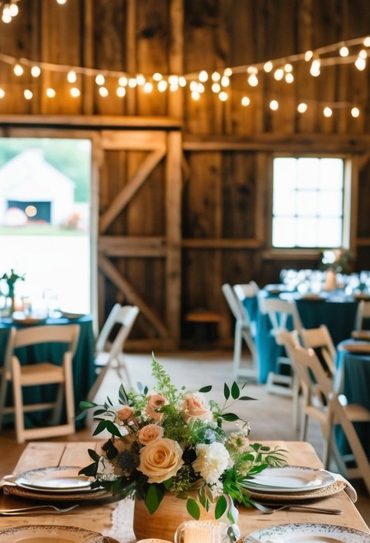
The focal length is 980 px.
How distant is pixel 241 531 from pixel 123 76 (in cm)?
913

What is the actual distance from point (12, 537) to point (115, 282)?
8857mm

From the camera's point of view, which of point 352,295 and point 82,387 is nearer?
point 82,387

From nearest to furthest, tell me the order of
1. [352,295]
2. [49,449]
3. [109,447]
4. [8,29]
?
[109,447] → [49,449] → [352,295] → [8,29]

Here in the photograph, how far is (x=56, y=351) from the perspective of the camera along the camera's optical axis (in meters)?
7.39

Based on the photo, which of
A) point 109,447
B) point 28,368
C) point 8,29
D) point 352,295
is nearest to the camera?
point 109,447

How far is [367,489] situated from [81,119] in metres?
6.34

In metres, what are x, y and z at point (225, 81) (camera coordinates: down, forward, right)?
(-2.22, 11.45, 0.47)

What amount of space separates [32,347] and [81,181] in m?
15.2

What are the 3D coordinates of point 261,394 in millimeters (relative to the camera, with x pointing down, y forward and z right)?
(1101, 8761, 687)

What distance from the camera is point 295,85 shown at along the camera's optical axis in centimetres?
1162

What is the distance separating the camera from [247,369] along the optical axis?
9925 mm

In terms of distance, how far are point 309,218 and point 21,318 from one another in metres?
5.28

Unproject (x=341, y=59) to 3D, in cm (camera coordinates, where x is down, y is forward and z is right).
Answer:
(-251, 1159, 185)

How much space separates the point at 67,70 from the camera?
11137 millimetres

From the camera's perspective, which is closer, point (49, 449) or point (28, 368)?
point (49, 449)

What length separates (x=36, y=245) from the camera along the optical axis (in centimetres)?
2059

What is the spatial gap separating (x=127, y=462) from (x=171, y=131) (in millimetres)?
9127

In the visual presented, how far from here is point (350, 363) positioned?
19.4 ft

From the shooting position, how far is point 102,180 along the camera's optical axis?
11.1 metres

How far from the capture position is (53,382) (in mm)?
7058

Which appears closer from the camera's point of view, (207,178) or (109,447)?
(109,447)

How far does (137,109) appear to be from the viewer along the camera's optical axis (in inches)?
445
